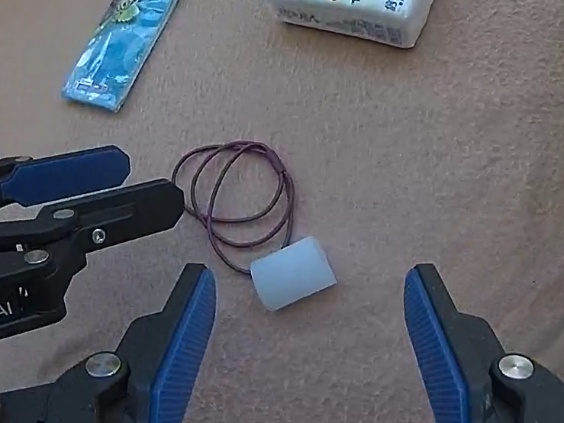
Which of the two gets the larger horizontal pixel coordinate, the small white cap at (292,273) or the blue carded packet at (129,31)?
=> the small white cap
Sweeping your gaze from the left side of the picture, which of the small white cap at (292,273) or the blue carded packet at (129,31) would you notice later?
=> the small white cap
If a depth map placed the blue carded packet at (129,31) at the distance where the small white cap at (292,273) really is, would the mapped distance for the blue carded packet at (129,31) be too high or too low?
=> too low
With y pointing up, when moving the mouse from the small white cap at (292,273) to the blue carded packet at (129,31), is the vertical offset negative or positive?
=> positive
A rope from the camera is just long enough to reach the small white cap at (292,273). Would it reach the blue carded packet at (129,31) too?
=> no
